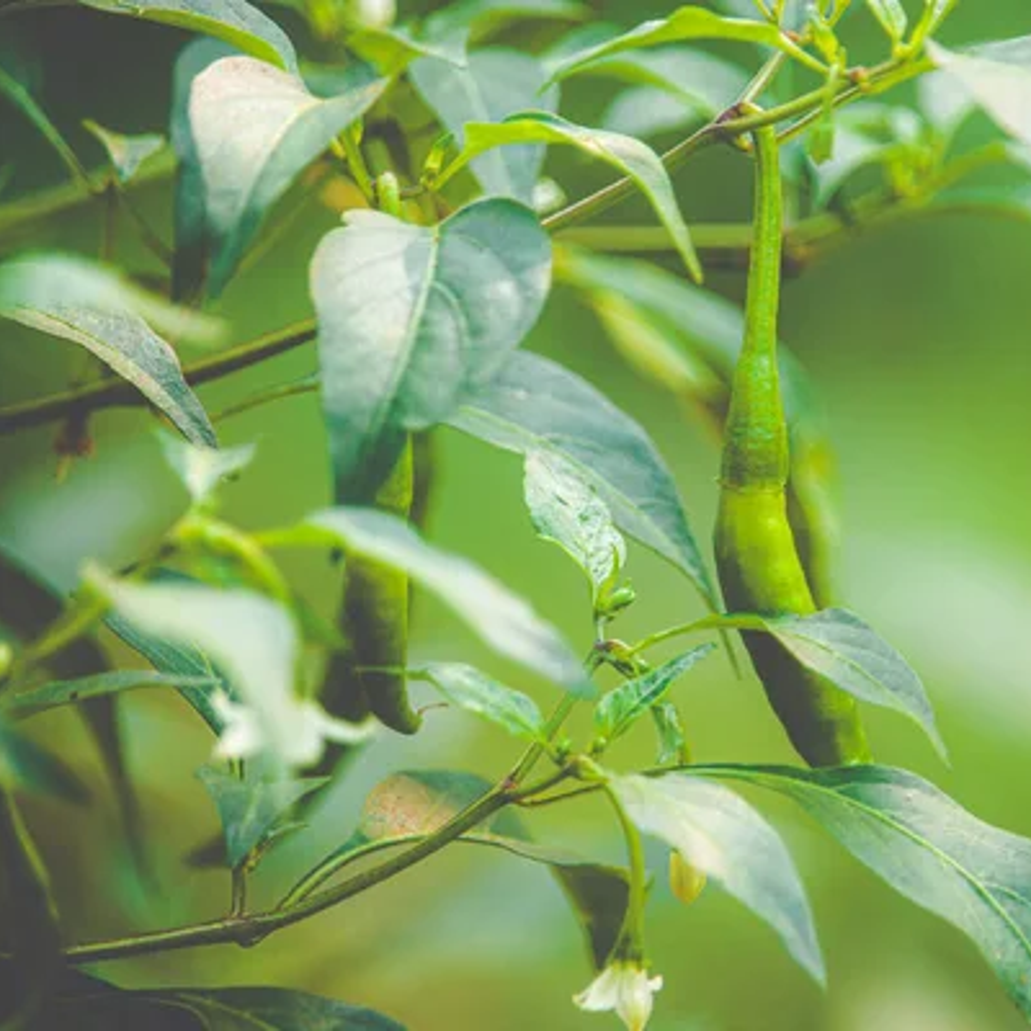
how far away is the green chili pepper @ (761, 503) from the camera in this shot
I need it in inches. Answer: Approximately 12.4 inches
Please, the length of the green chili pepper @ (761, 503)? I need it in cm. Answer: Approximately 9.7 centimetres
